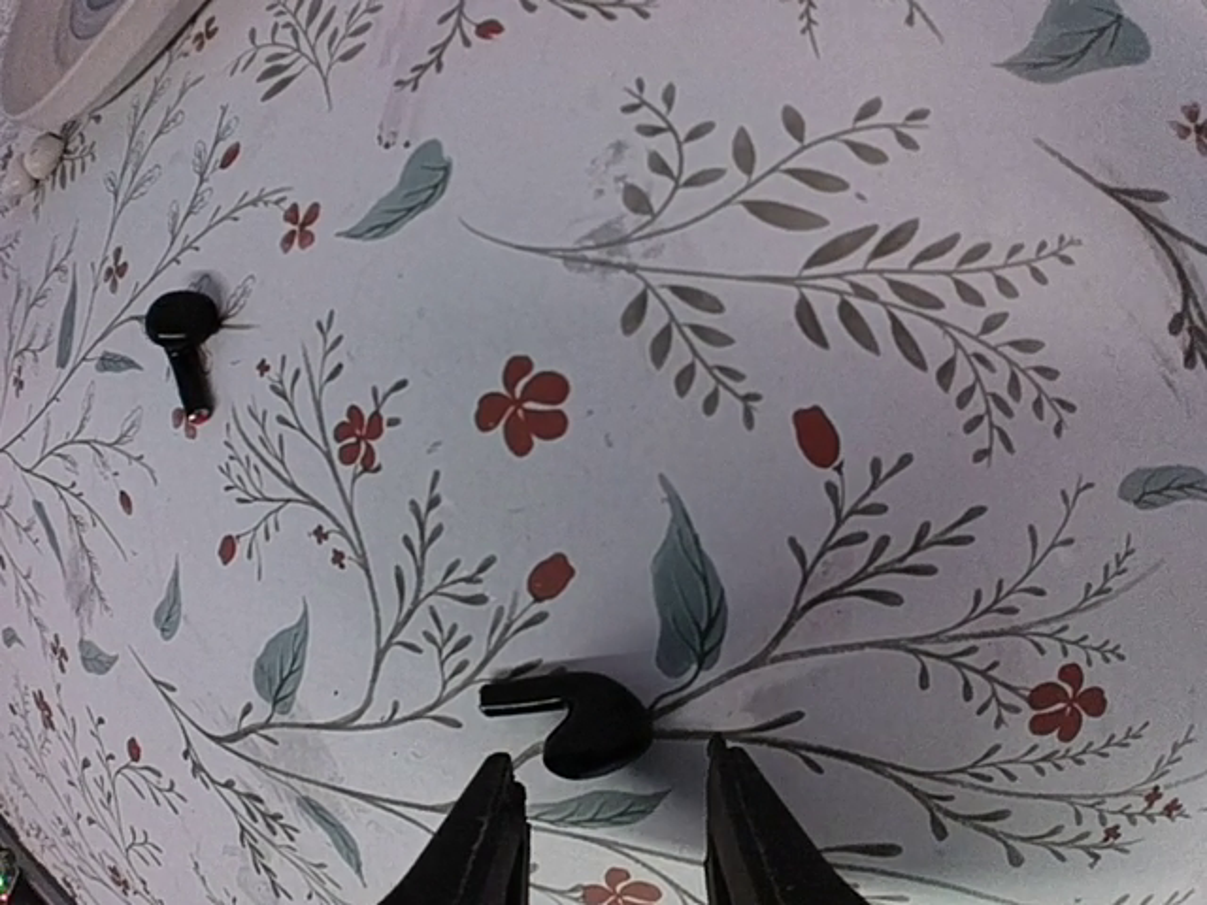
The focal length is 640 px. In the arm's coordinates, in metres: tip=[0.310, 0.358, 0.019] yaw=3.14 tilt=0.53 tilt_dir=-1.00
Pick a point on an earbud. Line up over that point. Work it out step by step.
Earbud: pixel (606, 730)
Going straight down, the gripper lands at: (625, 761)
Gap right in the image ≈ -0.003 m
Gap up in the image ≈ 0.006 m
Image right, in the arm's axes = (cos(yaw), sin(yaw)) = (cos(3.14), sin(3.14)) = (-1.000, 0.002)
Image up, in the arm's axes = (-sin(yaw), cos(yaw)) = (-0.002, -1.000)
Move = gap right × image right + gap up × image up = -0.003 × (-1.000, 0.002) + 0.006 × (-0.002, -1.000) = (0.003, -0.006) m
New position = tip + move = (0.310, 0.358) + (0.003, -0.006) = (0.313, 0.352) m
Length of the move = √(0.003² + (-0.006)²) = 0.007 m
Already lined up (within 0.02 m)? 0.007 < 0.02, so yes
